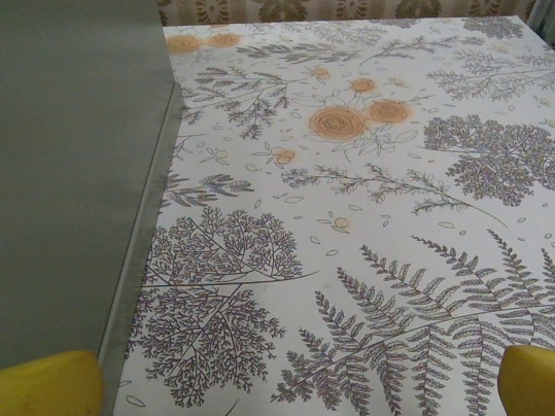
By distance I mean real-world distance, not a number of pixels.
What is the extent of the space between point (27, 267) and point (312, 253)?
13.1cm

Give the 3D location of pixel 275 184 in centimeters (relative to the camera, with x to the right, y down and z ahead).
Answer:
(-0.1, -1.4, 24.6)

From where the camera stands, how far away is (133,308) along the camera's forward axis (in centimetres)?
18.8

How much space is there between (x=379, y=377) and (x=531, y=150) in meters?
0.19

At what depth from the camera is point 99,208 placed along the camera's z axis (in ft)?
0.53

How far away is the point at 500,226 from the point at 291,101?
0.17 meters

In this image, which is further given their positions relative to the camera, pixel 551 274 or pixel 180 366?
pixel 551 274

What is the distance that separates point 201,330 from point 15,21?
13.3 cm

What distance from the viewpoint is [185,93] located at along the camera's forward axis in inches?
12.52

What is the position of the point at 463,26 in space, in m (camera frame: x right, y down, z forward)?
(0.184, -0.180, 0.390)

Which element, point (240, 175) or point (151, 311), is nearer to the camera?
point (151, 311)

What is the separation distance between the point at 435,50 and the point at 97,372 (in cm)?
36.8

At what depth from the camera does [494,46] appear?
0.36m

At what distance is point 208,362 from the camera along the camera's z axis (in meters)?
0.17

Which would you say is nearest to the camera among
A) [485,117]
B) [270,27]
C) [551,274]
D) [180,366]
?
[180,366]

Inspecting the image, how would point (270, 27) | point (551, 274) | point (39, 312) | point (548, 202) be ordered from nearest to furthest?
point (39, 312) → point (551, 274) → point (548, 202) → point (270, 27)

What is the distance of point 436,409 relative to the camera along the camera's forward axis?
0.513 ft

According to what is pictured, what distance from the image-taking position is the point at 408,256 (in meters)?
0.21

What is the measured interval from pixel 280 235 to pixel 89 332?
4.16 inches

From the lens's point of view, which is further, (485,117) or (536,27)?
(536,27)

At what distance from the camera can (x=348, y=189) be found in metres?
0.24

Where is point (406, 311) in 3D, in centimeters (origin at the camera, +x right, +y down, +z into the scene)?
(6.1, 4.9, 18.6)

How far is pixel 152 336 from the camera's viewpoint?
0.599ft
